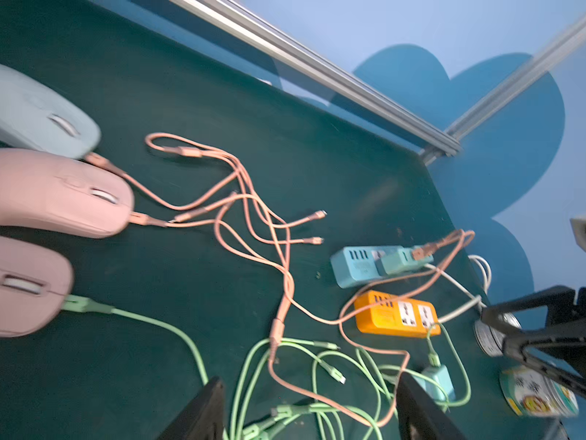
(1) For this image, determine the depth of the spot at pixel (382, 368).
(1) 30.9 centimeters (2) 15.5 centimeters (3) 61.4 centimeters
Solution: 1
(2) How far away does the light blue mouse at (20, 110) sit from the point where this was shot?
(1) 34.7 centimeters (2) 22.9 centimeters (3) 52.6 centimeters (4) 15.1 centimeters
Solution: 2
(3) distance from the pink mouse at (45, 194) to the spot at pixel (173, 334)?
(1) 3.1 centimeters (2) 6.6 centimeters (3) 29.6 centimeters (4) 14.0 centimeters
Solution: 4
(4) How far into the scene is the pink mouse at (45, 194), counting from the camera?
(1) 20.1 centimeters (2) 35.3 centimeters (3) 11.4 centimeters (4) 62.1 centimeters
Solution: 1
(5) Quick one: depth of the spot at pixel (173, 152)?
(1) 30.3 centimeters (2) 6.8 centimeters (3) 14.3 centimeters
Solution: 1
(6) Check if the spot at pixel (41, 70) is closer to camera than the spot at pixel (95, 250).
(1) Yes (2) No
Solution: 2
(7) Estimate how far the spot at pixel (274, 41) lies from the light blue mouse at (20, 110) in the physical scene.
(1) 67.3 centimeters (2) 139.3 centimeters (3) 32.5 centimeters
Solution: 3
(8) In this photo, does the spot at pixel (274, 41) lie less than 90 centimeters from the point the shot was taken from?
(1) Yes (2) No
Solution: 1
